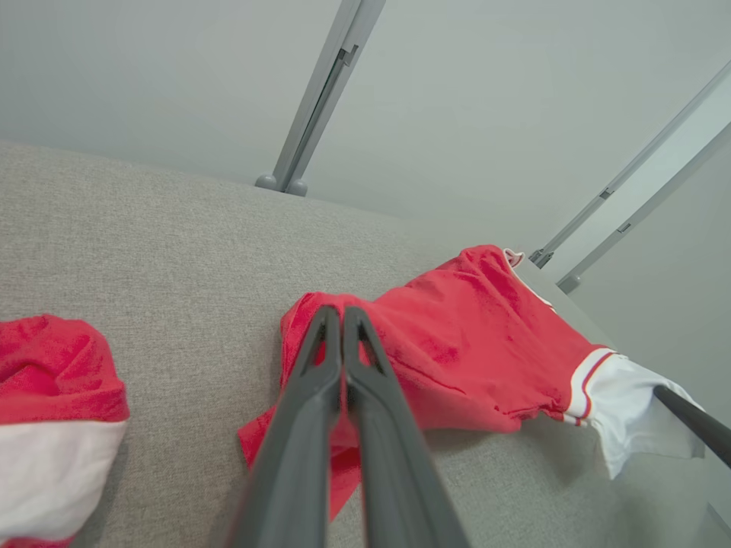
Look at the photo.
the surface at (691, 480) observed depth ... 416 millimetres.
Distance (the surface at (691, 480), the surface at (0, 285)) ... 636 millimetres.
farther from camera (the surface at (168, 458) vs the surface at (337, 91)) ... The surface at (337, 91).
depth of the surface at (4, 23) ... 383 millimetres.
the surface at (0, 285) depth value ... 185 millimetres.
